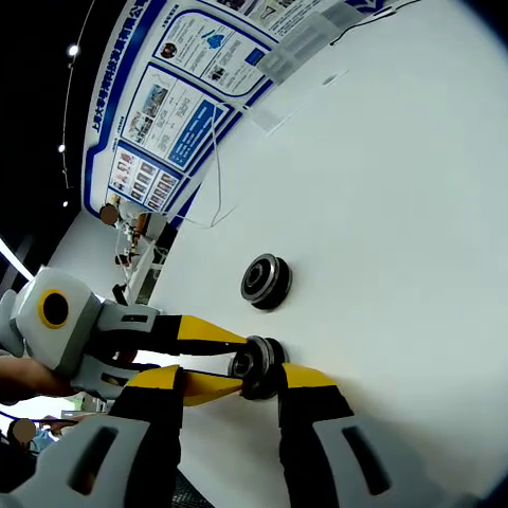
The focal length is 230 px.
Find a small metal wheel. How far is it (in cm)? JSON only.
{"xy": [267, 279], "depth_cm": 16.2}
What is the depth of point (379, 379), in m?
0.075
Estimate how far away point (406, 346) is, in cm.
7.2
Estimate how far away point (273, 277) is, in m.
0.159
